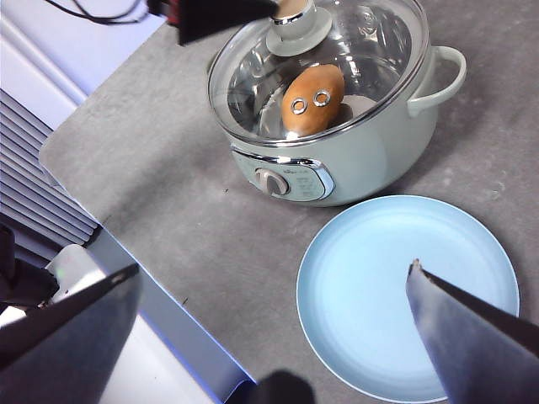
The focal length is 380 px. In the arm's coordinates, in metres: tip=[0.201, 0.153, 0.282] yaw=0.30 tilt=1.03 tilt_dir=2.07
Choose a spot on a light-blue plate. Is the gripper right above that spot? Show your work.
Light-blue plate: at (356, 319)
Where the gripper would land: (364, 396)
Offset right in the image ≈ 0.000 m
Offset up in the image ≈ 0.070 m
Image right, in the arm's axes = (cos(yaw), sin(yaw)) = (cos(0.30), sin(0.30)) = (0.955, 0.296)
Image up, in the arm's axes = (-sin(yaw), cos(yaw)) = (-0.296, 0.955)
Move = offset right × image right + offset up × image up = 0.000 × (0.955, 0.296) + 0.070 × (-0.296, 0.955) = (-0.021, 0.067) m
New position = tip + move = (0.201, 0.153) + (-0.021, 0.067) = (0.180, 0.220) m
Distance to move = √((-0.021)² + 0.067²) = 0.070 m
Lined up (within 0.02 m)? 0.070 ≥ 0.02, so no
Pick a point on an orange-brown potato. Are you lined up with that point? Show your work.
Orange-brown potato: at (326, 77)
Where the gripper would land: (364, 396)
Offset right in the image ≈ 0.010 m (measured in the arm's xy plane; from this camera angle, the point appears left of the landing spot)
Offset up in the image ≈ 0.306 m
Image right, in the arm's axes = (cos(yaw), sin(yaw)) = (cos(0.30), sin(0.30)) = (0.955, 0.296)
Image up, in the arm's axes = (-sin(yaw), cos(yaw)) = (-0.296, 0.955)
Move = offset right × image right + offset up × image up = 0.010 × (0.955, 0.296) + 0.306 × (-0.296, 0.955) = (-0.081, 0.295) m
New position = tip + move = (0.201, 0.153) + (-0.081, 0.295) = (0.120, 0.448) m
Distance to move = √((-0.081)² + 0.295²) = 0.306 m
Lined up (within 0.02 m)? 0.306 ≥ 0.02, so no
